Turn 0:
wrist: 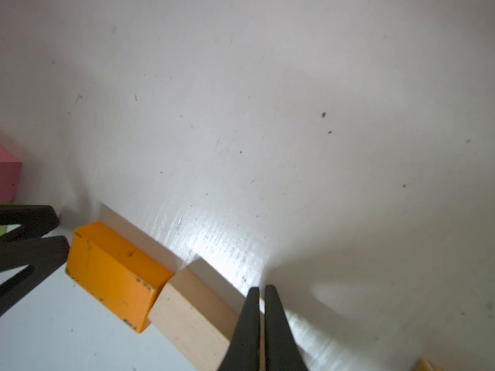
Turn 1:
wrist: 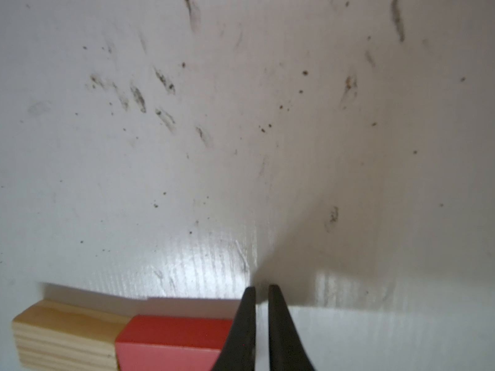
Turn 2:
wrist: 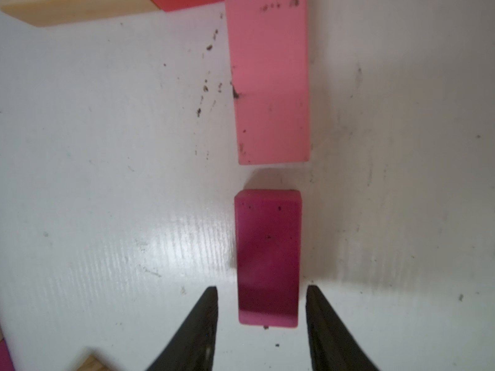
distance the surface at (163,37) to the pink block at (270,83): 56 mm.
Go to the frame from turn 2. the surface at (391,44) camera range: 87 mm.
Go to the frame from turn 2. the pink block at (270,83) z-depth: 83 mm.
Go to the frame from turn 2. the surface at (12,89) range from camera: 111 mm.
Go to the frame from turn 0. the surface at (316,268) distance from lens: 99 mm.
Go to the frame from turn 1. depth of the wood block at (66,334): 109 mm.
